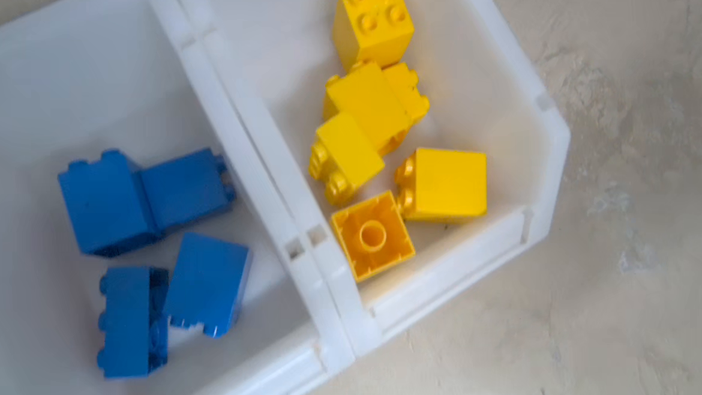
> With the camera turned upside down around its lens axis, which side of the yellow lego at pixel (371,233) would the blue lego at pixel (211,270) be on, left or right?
Right
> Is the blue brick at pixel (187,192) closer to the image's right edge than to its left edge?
No
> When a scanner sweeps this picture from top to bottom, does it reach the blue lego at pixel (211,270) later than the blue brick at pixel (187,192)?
Yes
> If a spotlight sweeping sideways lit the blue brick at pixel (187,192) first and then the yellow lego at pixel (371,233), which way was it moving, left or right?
Right
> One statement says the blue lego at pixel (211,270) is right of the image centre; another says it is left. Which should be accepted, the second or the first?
The second
